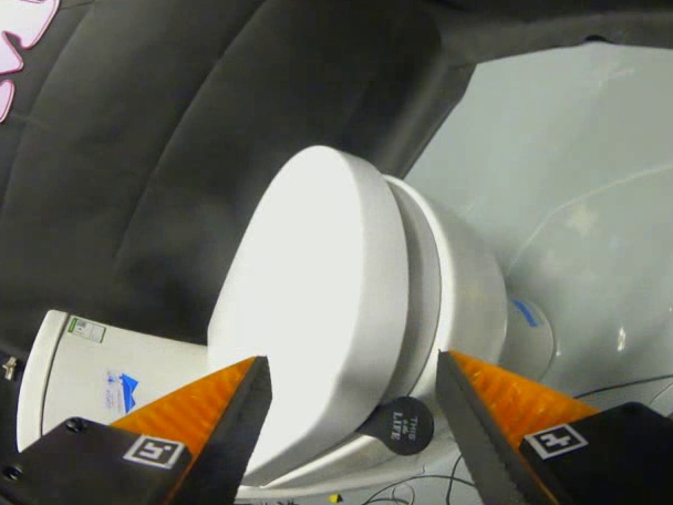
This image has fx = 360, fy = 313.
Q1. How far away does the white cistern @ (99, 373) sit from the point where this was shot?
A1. about 45.0 centimetres

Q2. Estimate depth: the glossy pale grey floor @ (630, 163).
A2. about 41.9 centimetres

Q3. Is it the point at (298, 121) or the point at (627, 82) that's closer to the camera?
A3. the point at (627, 82)

